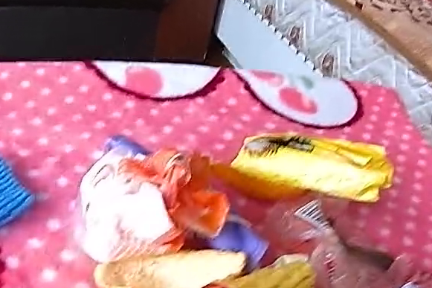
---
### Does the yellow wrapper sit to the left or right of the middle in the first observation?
Right

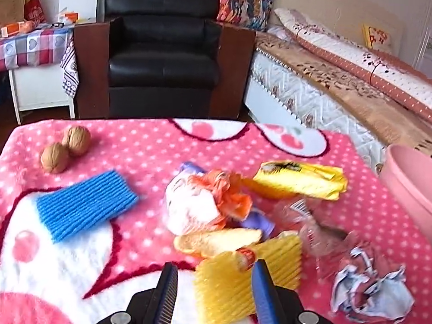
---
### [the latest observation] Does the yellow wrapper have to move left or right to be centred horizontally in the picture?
Left

